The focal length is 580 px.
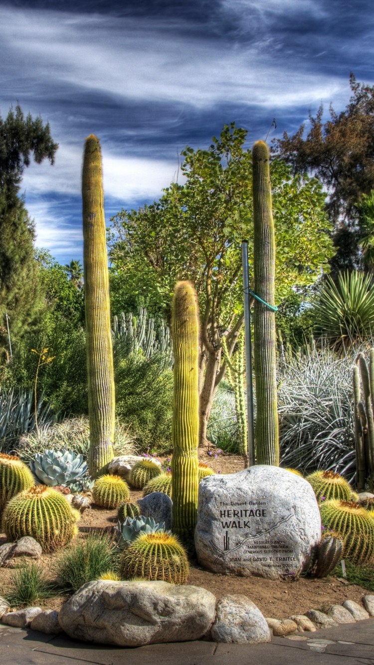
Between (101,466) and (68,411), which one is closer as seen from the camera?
(101,466)

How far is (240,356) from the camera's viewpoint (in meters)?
8.60

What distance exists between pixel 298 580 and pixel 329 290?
1007 cm

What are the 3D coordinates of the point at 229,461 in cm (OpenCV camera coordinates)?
(68, 207, 927)

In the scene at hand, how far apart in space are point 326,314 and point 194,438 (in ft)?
30.5

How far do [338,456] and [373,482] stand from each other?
115 cm

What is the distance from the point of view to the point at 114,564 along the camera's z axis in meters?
4.52

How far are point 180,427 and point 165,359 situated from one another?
725 centimetres

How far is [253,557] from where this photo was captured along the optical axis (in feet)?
15.1

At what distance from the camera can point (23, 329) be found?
17750 millimetres

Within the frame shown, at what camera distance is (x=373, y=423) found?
275 inches

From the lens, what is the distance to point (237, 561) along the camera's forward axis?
4621mm

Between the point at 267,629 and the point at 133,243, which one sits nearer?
the point at 267,629

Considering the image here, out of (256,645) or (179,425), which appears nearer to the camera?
(256,645)

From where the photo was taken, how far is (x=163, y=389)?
10.8m

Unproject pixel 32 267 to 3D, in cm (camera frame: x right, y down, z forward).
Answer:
(-482, -202, 1806)

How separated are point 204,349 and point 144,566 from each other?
705 centimetres

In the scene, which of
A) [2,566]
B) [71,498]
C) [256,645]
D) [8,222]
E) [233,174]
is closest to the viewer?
[256,645]

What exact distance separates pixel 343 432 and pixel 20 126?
14.5 metres

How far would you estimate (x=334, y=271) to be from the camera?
27609mm

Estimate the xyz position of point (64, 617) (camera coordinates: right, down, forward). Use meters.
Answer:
(-0.79, 1.84, 3.73)

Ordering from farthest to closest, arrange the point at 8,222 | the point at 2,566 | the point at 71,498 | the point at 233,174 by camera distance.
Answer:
the point at 8,222 → the point at 233,174 → the point at 71,498 → the point at 2,566

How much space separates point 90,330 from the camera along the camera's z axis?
24.5 feet
